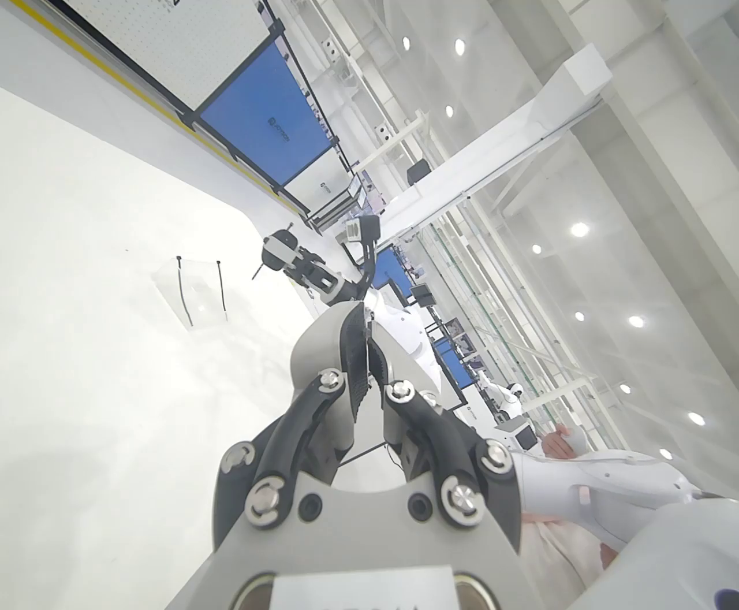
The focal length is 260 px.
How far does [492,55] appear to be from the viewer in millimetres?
2847

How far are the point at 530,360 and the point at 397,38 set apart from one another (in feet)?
17.379

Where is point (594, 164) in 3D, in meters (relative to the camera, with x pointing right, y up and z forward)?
(2.477, 1.558, 2.744)

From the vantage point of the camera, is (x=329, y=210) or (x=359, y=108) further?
(x=359, y=108)

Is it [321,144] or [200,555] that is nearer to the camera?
[200,555]

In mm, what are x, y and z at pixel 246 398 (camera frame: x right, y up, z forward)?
(-165, -126, 366)

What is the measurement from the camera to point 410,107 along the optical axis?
383.8cm

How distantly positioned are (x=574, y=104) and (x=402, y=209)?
1738 mm

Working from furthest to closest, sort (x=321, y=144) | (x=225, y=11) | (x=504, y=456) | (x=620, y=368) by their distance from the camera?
(x=620, y=368)
(x=321, y=144)
(x=225, y=11)
(x=504, y=456)

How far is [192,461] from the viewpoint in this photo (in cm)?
26.9

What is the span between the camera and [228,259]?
1.647 ft

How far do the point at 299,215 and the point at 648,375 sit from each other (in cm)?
471.4

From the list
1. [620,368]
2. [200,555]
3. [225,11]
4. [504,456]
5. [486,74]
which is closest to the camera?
[504,456]

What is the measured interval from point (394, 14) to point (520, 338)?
510.5 cm

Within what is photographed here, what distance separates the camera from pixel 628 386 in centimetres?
360.5

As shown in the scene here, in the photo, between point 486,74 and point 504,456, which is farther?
point 486,74

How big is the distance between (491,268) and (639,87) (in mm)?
2472

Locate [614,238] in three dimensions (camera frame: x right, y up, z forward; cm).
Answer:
(284.3, 81.5, 290.3)

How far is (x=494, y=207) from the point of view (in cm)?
397.7

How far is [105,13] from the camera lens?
1141mm

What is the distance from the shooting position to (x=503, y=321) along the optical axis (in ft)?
14.724

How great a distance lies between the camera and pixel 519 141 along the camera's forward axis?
2.660 meters

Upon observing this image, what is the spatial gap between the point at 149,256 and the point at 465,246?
15.189ft
